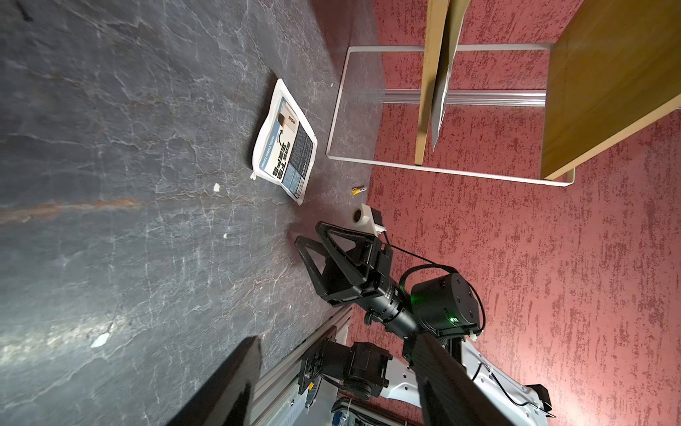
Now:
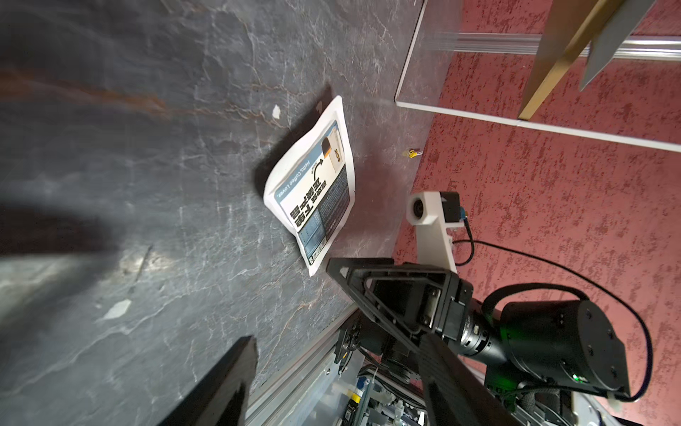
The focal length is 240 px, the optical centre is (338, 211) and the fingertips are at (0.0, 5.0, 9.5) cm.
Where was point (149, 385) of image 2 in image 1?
[120, 403]
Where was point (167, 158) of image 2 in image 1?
[137, 233]
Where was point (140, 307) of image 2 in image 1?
[116, 338]
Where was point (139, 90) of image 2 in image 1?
[120, 196]
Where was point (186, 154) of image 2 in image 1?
[150, 228]
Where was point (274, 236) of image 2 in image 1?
[222, 277]
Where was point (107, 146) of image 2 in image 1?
[99, 232]
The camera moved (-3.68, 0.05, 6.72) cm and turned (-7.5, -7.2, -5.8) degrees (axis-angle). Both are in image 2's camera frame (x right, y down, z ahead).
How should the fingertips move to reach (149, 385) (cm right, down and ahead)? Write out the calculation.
Same point in image 1: (120, 403)
Lens distortion: small
Without the rotation = (120, 403) rotated by (7.5, 7.2, 5.8) degrees = (170, 324)
Shift in y = 324 - 385 = -61 px
Pixels from centre = 324 - 211 = 113 px
Depth = (focal length * move down - pixels from centre * move ahead) / shift = (240 * 0.05 - 113 * 6.72) / (-61) = (12 - 759.36) / (-61) = -747.36 / (-61) = 12.3 cm
Right of the camera ~ -9.7 cm
Down from the camera ~ 8.4 cm
From the fingertips = (right, down, depth) - fingertips = (-9.7, 8.4, 12.3) - (0.0, 5.0, 9.5) = (-9.7, 3.4, 2.8) cm
Between the fingers? no
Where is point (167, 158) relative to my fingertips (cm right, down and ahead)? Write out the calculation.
Same point in image 1: (137, 233)
Lens distortion: small, but non-square pixels can throw off triangulation
Depth by eye ~ 9.7 cm
Right of the camera = (x - centre x) * depth / focal length = (167 - 338) * 9.7 / 240 = -6.9 cm
Down from the camera = (y - centre y) * depth / focal length = (158 - 211) * 9.7 / 240 = -2.1 cm
From the fingertips = (right, down, depth) - fingertips = (-6.9, -2.1, 9.7) - (0.0, 5.0, 9.5) = (-6.9, -7.1, 0.2) cm
Between the fingers? no
